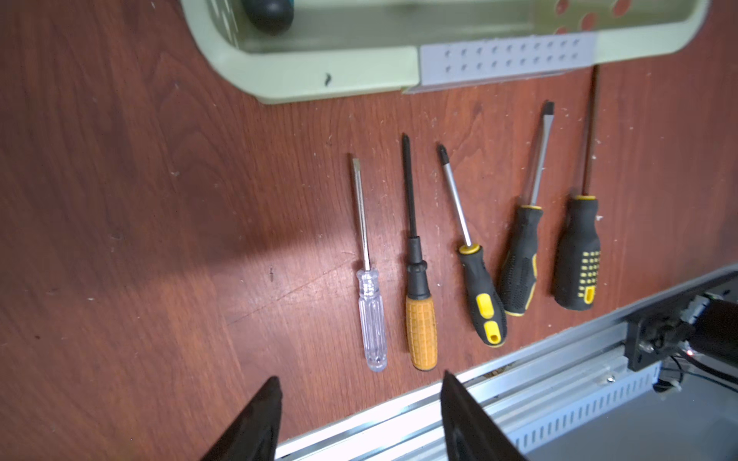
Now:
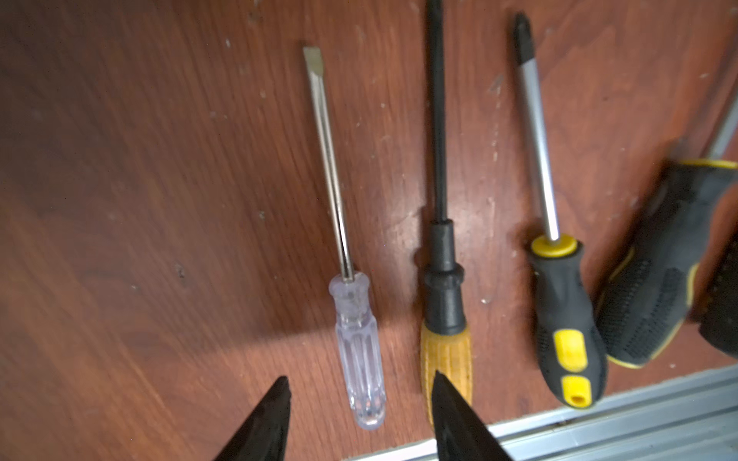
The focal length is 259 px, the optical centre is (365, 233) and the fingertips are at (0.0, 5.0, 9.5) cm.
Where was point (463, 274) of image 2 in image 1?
[426, 265]
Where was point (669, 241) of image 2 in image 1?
[521, 244]
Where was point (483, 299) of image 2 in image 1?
[438, 283]
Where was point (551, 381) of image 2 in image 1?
[479, 330]
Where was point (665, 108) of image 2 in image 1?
[510, 182]
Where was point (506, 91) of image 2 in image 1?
[438, 175]
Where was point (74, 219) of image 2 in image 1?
[218, 240]
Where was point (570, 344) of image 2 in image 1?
[484, 301]
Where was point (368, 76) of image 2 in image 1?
[377, 168]
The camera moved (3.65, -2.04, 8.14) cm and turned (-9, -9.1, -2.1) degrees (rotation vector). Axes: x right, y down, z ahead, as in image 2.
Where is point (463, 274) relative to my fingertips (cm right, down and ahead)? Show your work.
In image 1: (426, 265)
Lens distortion: small
Without the rotation = (426, 265) rotated by (9, 9.1, 2.1) degrees = (470, 228)
Shift in y = 228 - 274 = -46 px
Pixels from centre = 228 - 233 = -5 px
Depth = (focal length * move down - pixels from centre * move ahead) / shift = (259 * (-2.04) - (-5) * 8.14) / (-46) = (-528.36 - (-40.7)) / (-46) = -487.66 / (-46) = 10.6 cm
Right of the camera = (x - centre x) * depth / focal length = (463 - 365) * 10.6 / 259 = 4.0 cm
Down from the camera = (y - centre y) * depth / focal length = (274 - 233) * 10.6 / 259 = 1.7 cm
Offset = (right, down, depth) - fingertips = (4.0, 1.7, 10.6) - (0.0, 5.0, 9.5) = (4.0, -3.3, 1.1) cm
Is that point where the fingertips would close? no
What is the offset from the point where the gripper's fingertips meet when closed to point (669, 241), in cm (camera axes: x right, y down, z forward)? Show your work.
In image 1: (521, 244)
Lens distortion: small
Without the rotation = (521, 244) rotated by (9, 9.1, 2.1) degrees = (585, 209)
Shift in x = 585 - 669 = -84 px
Pixels from centre = 585 - 365 = 220 px
Depth = (focal length * move right - pixels from centre * move ahead) / shift = (259 * 3.65 - 220 * 8.14) / (-84) = (945.35 - 1790.8) / (-84) = -845.45 / (-84) = 10.1 cm
Right of the camera = (x - centre x) * depth / focal length = (669 - 365) * 10.1 / 259 = 11.9 cm
Down from the camera = (y - centre y) * depth / focal length = (241 - 233) * 10.1 / 259 = 0.3 cm
Offset = (right, down, depth) - fingertips = (11.9, 0.3, 10.1) - (0.0, 5.0, 9.5) = (11.9, -4.7, 0.6) cm
Is that point where the fingertips would close? no
